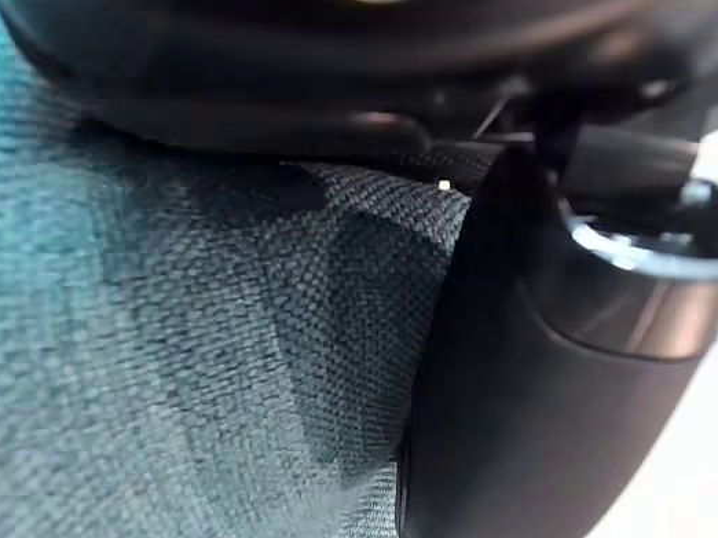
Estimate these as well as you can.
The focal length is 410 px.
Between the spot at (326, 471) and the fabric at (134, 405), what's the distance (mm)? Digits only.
36
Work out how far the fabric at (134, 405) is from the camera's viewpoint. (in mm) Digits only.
63
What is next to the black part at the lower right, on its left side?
Woven grey-teal fabric
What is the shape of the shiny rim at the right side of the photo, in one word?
Curved
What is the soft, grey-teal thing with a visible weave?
A piece of fabric
